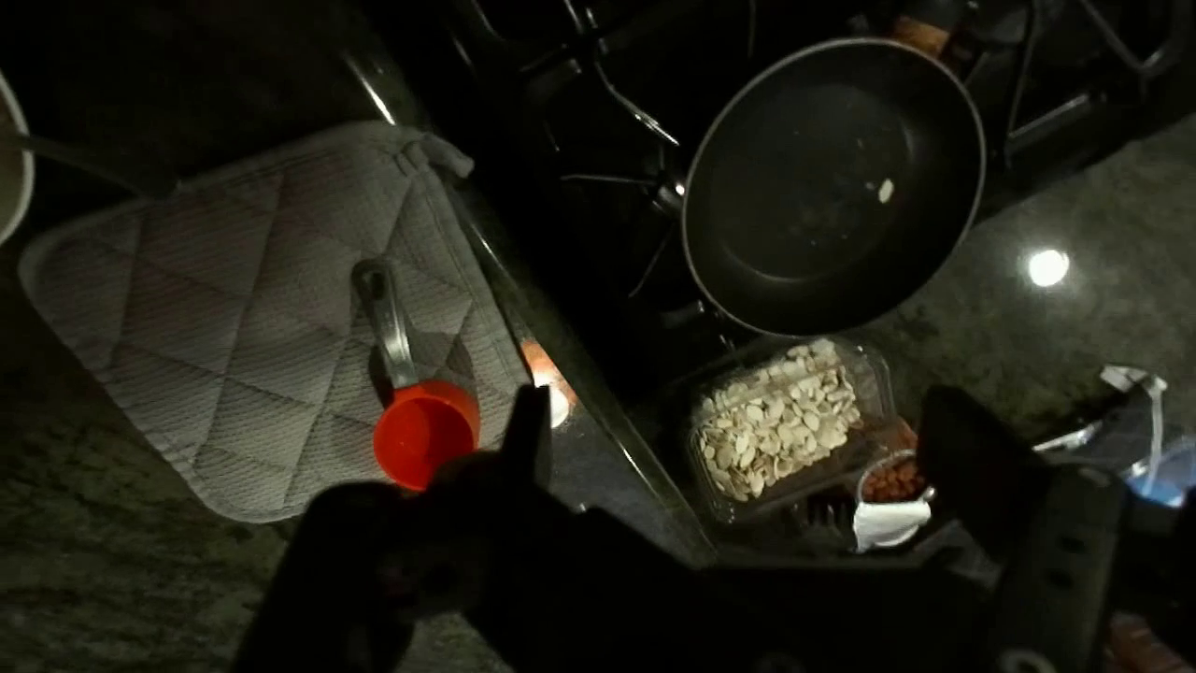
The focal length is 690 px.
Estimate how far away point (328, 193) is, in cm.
32.3
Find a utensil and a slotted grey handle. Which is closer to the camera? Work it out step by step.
Utensil: pixel (836, 180), depth: about 47.9 cm
Slotted grey handle: pixel (371, 272), depth: about 34.5 cm
Comparison: 34.5 < 47.9
Answer: slotted grey handle
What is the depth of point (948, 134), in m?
0.447
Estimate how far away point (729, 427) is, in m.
0.616
